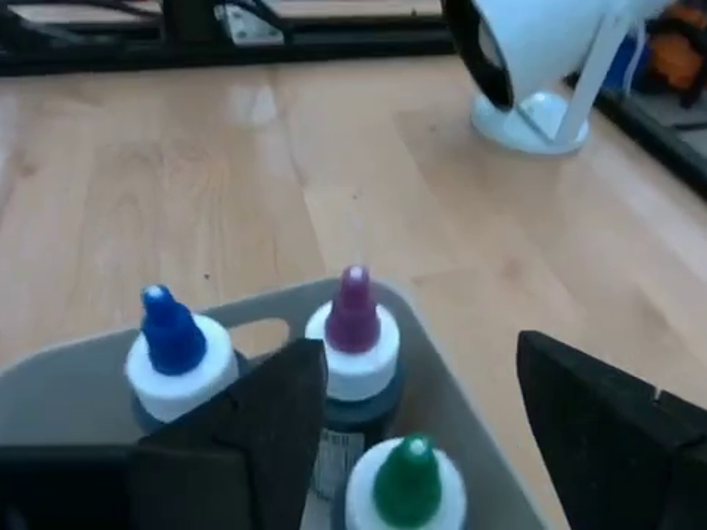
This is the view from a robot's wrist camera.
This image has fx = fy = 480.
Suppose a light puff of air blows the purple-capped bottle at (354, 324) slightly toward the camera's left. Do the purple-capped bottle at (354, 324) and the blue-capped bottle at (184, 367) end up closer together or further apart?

Closer together

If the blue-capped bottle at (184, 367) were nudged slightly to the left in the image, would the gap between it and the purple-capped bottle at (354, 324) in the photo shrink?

No

